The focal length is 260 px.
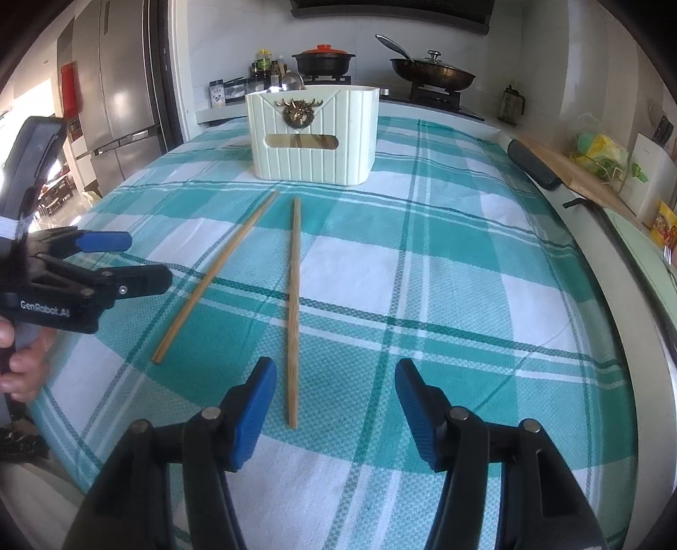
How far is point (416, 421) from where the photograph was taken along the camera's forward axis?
0.08 metres

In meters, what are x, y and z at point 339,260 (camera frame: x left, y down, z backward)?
(-0.004, -0.027, -0.215)

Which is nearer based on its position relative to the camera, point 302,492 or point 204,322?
point 302,492

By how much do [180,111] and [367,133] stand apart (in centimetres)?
83.7

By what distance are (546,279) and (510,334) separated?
0.10 m

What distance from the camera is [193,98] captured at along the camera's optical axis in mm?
646

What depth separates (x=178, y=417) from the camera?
0.403 feet

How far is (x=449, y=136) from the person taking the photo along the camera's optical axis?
1.775 feet

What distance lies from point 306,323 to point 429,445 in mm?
118

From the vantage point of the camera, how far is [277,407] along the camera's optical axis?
134 mm

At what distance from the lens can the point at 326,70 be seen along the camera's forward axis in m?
0.71

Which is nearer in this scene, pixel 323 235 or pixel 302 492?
pixel 302 492

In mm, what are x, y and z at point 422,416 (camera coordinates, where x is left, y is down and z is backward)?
(-30, 43, -79)

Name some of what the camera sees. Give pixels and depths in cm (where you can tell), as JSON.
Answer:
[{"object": "fridge", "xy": [114, 97]}, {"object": "cream utensil holder", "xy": [313, 131], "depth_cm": 26.1}]

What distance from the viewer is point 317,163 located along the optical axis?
29.3 centimetres

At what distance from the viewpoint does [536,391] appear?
0.13 m

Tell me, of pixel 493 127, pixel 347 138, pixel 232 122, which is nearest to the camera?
pixel 347 138

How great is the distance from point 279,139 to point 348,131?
3.46 inches
